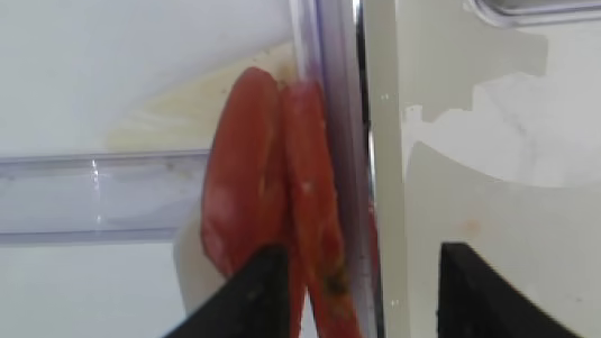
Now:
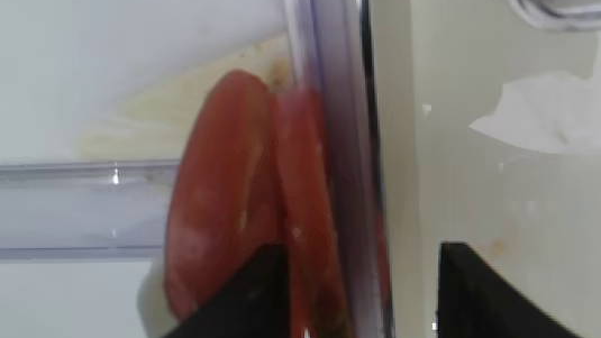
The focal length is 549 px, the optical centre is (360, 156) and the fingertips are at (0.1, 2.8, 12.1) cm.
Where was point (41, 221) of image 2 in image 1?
[69, 207]
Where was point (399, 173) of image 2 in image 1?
[387, 161]
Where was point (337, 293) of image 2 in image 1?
[336, 237]
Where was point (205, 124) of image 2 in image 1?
[231, 108]
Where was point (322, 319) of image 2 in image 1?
[325, 259]
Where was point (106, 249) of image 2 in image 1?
[129, 232]
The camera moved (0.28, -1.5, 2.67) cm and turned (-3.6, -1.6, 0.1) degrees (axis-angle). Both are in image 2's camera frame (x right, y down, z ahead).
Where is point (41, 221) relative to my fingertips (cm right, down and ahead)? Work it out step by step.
Match in image 1: (69, 207)
Lens distortion: small
With the camera's turn undone = (69, 207) rotated by (3.6, 1.6, -0.1) degrees = (89, 172)
Shift in y = 172 - 221 = -49 px
Pixels from centre = 172 - 156 = 16 px
Depth = (focal length × move down - pixels from centre × move ahead) / shift = (549 × (-1.5) - 16 × 2.67) / (-49) = (-823.5 - 42.72) / (-49) = -866.22 / (-49) = 17.7 cm
Right of the camera = (x - centre x) × depth / focal length = (41 - 360) × 17.7 / 549 = -10.3 cm
Down from the camera = (y - centre y) × depth / focal length = (221 - 156) × 17.7 / 549 = 2.1 cm
From the fingertips = (right, down, depth) - fingertips = (-10.3, 2.1, 17.7) - (0.1, 2.8, 12.1) = (-10.4, -0.7, 5.6) cm
Would closing now pinch that exact spot? no
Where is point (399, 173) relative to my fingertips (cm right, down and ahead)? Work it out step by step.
Match in image 1: (387, 161)
Lens distortion: small
With the camera's turn undone = (387, 161) rotated by (3.6, 1.6, -0.1) degrees = (402, 126)
Shift in y = 126 - 173 = -47 px
Pixels from centre = 126 - 156 = -30 px
Depth = (focal length × move down - pixels from centre × move ahead) / shift = (549 × (-1.5) - (-30) × 2.67) / (-47) = (-823.5 - (-80.1)) / (-47) = -743.4 / (-47) = 15.8 cm
Right of the camera = (x - centre x) × depth / focal length = (399 - 360) × 15.8 / 549 = 1.1 cm
Down from the camera = (y - centre y) × depth / focal length = (173 - 156) × 15.8 / 549 = 0.5 cm
From the fingertips = (right, down, depth) - fingertips = (1.1, 0.5, 15.8) - (0.1, 2.8, 12.1) = (1.0, -2.3, 3.7) cm
Would closing now pinch that exact spot? no
